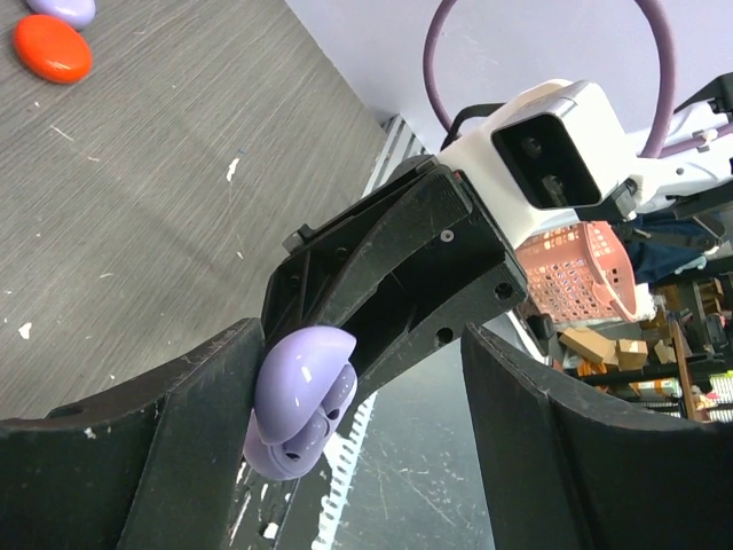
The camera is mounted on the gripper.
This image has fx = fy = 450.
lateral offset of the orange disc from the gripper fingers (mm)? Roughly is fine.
233 millimeters left

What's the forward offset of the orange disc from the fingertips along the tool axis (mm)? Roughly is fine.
257 millimeters

